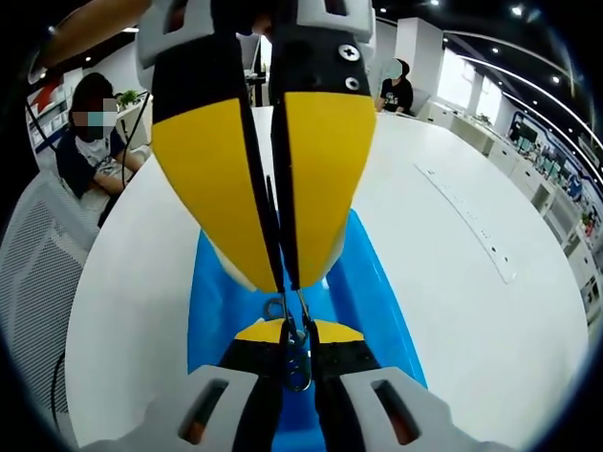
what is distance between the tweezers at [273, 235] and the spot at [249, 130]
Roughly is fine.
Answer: 3 centimeters
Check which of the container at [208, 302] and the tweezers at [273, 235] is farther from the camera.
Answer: the container
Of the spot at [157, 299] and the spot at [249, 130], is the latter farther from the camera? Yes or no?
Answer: no
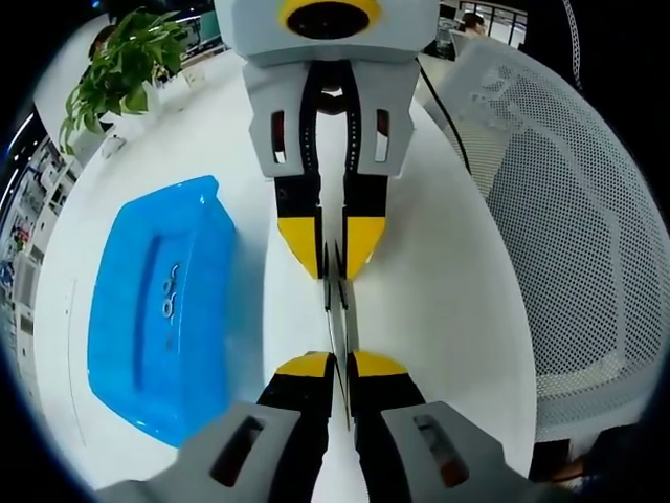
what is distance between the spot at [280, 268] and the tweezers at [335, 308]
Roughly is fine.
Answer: 5 centimeters
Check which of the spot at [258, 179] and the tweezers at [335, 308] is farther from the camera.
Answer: the spot at [258, 179]
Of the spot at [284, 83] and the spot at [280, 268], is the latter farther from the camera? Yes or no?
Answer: yes
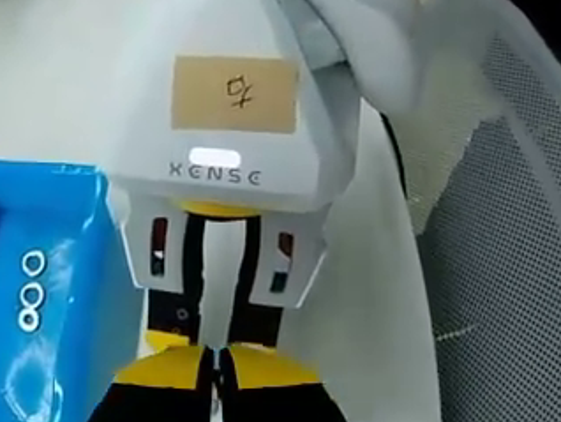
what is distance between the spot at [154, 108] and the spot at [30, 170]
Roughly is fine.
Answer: 17 centimeters
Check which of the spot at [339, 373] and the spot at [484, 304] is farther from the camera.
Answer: the spot at [484, 304]
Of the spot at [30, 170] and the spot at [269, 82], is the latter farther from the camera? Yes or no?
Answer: no
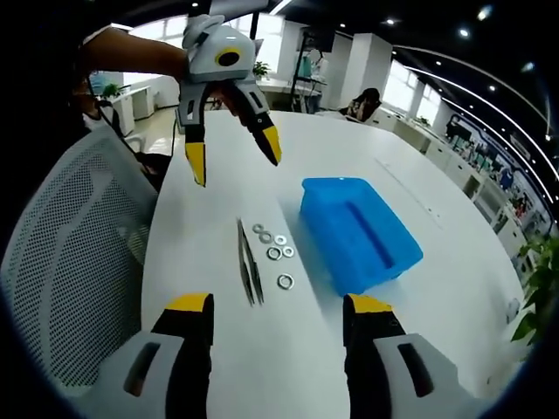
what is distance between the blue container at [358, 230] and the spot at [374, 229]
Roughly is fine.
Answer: 3 centimeters
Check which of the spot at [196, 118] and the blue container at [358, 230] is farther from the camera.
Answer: the blue container at [358, 230]
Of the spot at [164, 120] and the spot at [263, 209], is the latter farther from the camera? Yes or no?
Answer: no
